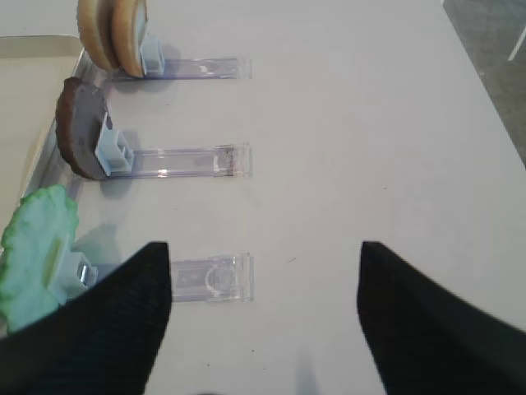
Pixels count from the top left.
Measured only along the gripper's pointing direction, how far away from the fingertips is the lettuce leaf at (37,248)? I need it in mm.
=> Close to 130mm.
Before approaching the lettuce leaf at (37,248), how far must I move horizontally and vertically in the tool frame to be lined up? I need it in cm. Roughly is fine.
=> Move 15cm left and 7cm down.
